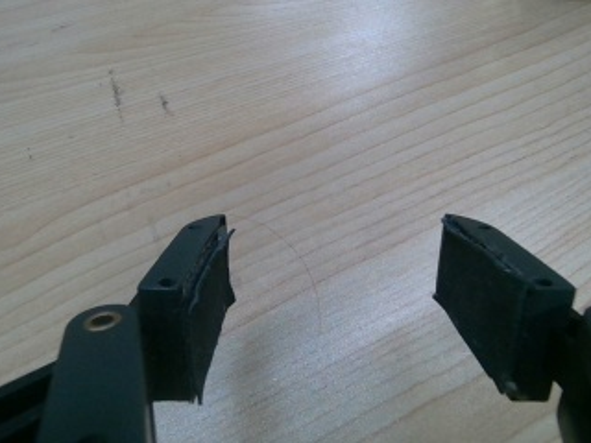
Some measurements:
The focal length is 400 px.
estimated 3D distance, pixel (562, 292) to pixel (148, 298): 2.8 in
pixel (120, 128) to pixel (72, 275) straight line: 2.9 in
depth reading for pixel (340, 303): 5.4 in
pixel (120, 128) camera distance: 7.3 in
